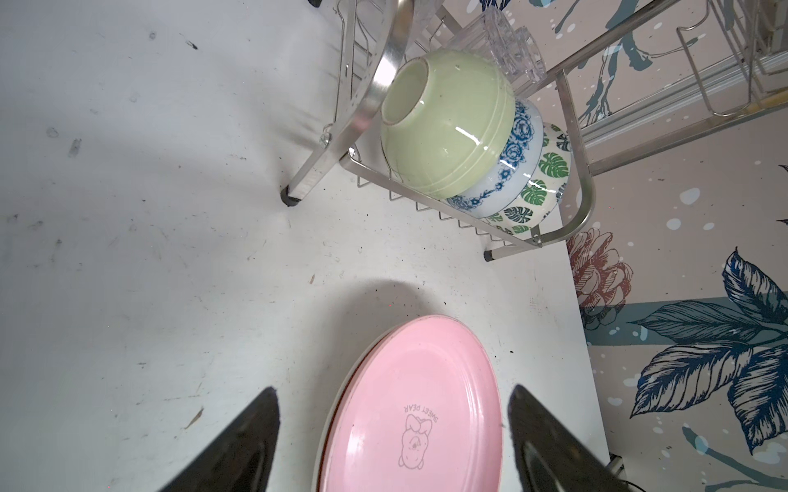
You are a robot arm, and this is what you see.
What depth would a depth sensor at the camera report for the blue flowered bowl seen at (485, 199)?
around 24.8 cm
what's the side-to-side gap from the fingers to the plate seen at (417, 431)
right by 2.3 cm
What three-part shift, in the hand's frame, reaches the pale green bowl seen at (447, 111)?
right by 4.1 cm, then up by 7.6 cm, then forward by 14.7 cm
how much to move the arm left or right and up or down so it lines up with the blue flowered bowl seen at (485, 199)
right by 8.6 cm, then up by 0.7 cm
Does reaching the leaf-print bowl seen at (537, 199) mean moving the hand left or right?
right
fingertips to the leaf-print bowl seen at (537, 199), forward component along the gripper's pointing direction only?
around 19.5 cm
How far ahead of the fingertips is the plate seen at (417, 431), measured along the gripper's pointing direction?
around 8.4 cm
